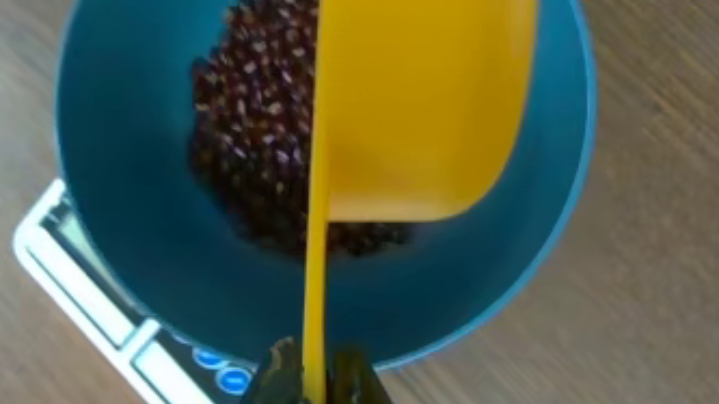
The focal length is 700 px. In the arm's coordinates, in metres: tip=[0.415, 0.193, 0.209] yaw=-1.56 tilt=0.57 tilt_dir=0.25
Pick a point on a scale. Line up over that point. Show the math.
Scale: pixel (188, 381)
Where the gripper would land: (397, 268)
Offset right in the picture ≈ -0.091 m
Offset up in the picture ≈ -0.051 m
Picture right, in the arm's axes = (cos(yaw), sin(yaw)) = (cos(-1.56), sin(-1.56)) = (0.011, -1.000)
Picture up, in the arm's axes = (-sin(yaw), cos(yaw)) = (1.000, 0.011)
Move = offset right · picture right + offset up · picture up = -0.091 · (0.011, -1.000) + (-0.051) · (1.000, 0.011) = (-0.052, 0.090) m
Goal = tip + move = (0.415, 0.193) + (-0.052, 0.090) = (0.363, 0.283) m
Distance to move = √((-0.052)² + 0.090²) = 0.104 m
Lined up before moving (within 0.02 m)? 0.104 ≥ 0.02, so no
